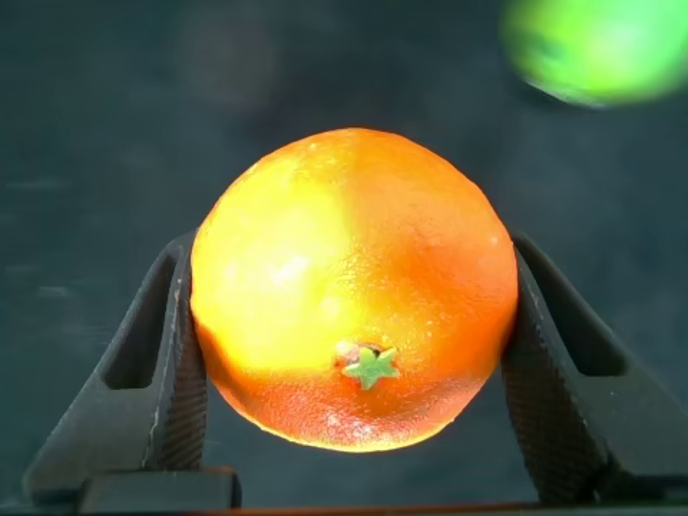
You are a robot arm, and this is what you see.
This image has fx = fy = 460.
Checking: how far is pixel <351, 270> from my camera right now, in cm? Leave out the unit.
7.6
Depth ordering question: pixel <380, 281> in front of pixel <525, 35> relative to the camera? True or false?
true
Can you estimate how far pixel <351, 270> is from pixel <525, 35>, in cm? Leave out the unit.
13.6
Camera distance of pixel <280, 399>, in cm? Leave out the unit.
8.3
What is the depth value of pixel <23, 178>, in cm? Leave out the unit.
16.2
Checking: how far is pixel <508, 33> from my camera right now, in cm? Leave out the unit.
19.9
